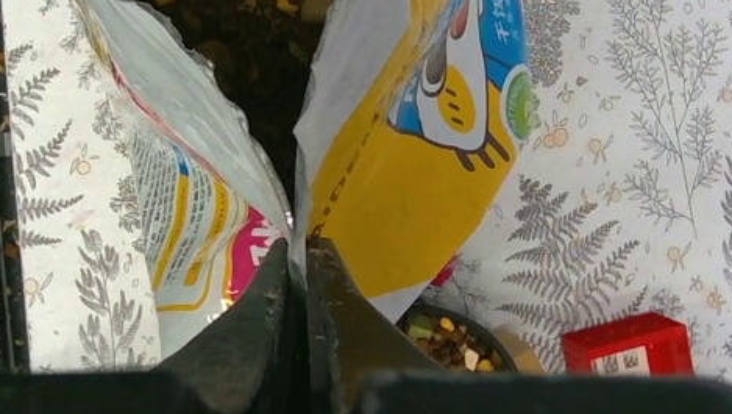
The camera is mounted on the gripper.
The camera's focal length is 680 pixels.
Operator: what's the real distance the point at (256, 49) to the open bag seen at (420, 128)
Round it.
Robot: 9 centimetres
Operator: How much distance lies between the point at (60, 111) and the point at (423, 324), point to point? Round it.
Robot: 24 centimetres
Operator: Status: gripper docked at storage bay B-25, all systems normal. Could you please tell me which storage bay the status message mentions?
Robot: The status message mentions storage bay B-25.
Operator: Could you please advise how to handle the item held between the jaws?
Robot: Please keep it upright and grip its edge firmly, since it is open at the top and its contents could spill.
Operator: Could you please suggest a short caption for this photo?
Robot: Gripper pinching an opened yellow-and-white package
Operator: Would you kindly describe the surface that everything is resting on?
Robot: It is a white surface printed with grey ferns and leafy sprigs, along with small orange-tan motifs.
